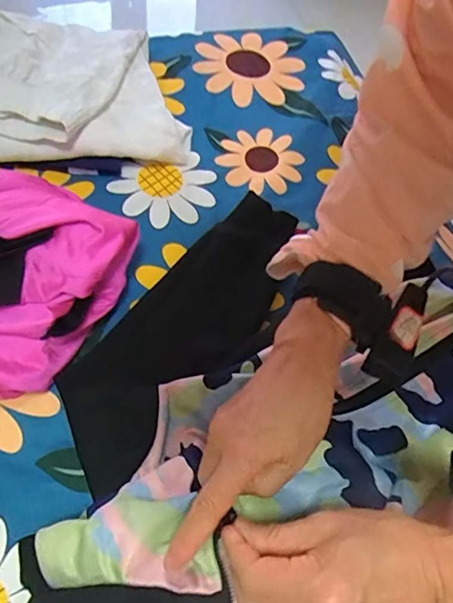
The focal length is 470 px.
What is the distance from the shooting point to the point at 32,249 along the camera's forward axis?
1.338 ft

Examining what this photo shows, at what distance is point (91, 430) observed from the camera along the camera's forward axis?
398 mm

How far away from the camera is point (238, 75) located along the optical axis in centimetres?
66.9

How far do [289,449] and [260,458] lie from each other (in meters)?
0.020

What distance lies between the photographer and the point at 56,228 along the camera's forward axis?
1.344 feet

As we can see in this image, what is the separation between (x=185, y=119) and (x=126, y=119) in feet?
0.360

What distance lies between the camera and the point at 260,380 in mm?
341

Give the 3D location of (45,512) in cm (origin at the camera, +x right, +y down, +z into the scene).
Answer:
(-15.3, 17.8, 39.6)

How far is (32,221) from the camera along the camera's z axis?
16.32 inches

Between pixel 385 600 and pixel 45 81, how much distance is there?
584mm

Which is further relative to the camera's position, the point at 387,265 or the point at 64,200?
the point at 64,200

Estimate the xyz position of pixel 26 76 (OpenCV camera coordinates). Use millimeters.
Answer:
(-235, -264, 530)

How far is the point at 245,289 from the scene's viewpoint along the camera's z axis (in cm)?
49.7

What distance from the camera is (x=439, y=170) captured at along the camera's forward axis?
33.0 centimetres

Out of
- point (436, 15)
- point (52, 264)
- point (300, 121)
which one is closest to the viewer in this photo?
point (436, 15)

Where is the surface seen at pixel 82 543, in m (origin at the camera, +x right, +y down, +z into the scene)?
(-0.100, 0.168, 0.328)

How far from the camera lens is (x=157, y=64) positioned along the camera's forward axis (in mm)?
659

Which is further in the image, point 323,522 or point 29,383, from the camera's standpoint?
point 29,383

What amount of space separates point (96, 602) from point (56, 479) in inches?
4.64

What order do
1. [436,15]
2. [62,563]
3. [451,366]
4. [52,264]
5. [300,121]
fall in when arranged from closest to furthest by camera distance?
1. [436,15]
2. [62,563]
3. [52,264]
4. [451,366]
5. [300,121]

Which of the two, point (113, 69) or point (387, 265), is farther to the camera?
point (113, 69)

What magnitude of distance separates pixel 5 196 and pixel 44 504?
293 mm

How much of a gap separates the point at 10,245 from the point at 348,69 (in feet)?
1.981
